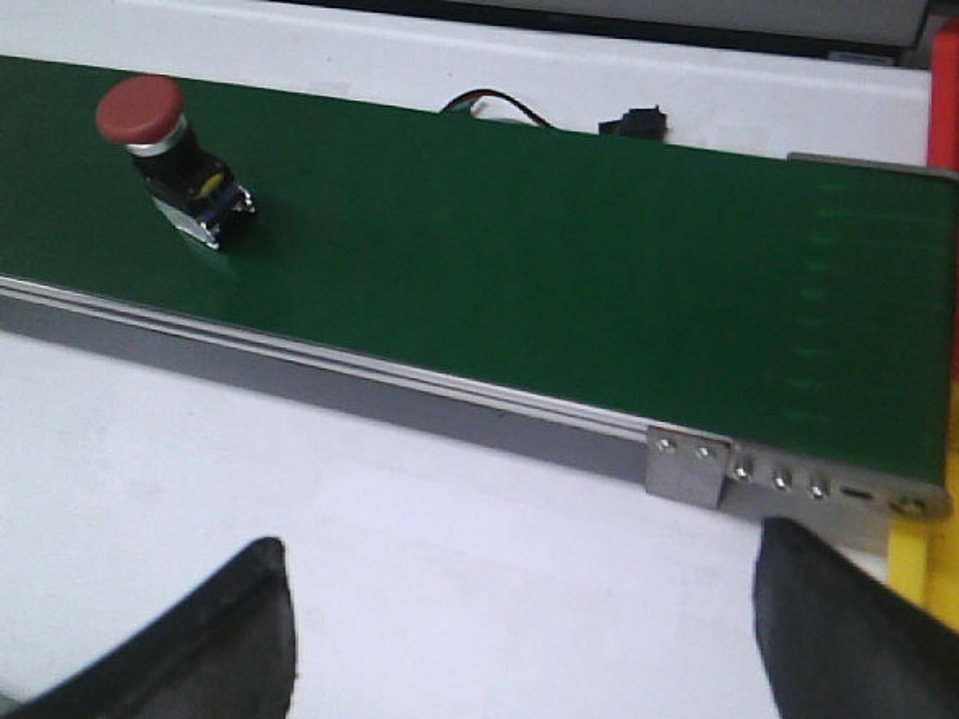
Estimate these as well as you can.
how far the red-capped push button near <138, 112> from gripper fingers 31.3 centimetres
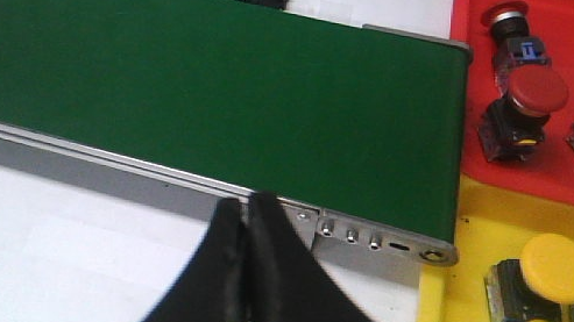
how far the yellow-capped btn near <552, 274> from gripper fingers 25.9 centimetres
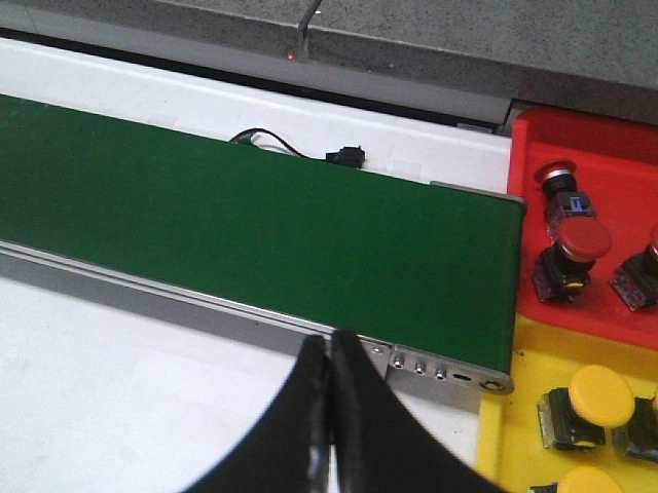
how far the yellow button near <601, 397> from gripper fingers 26.1 centimetres
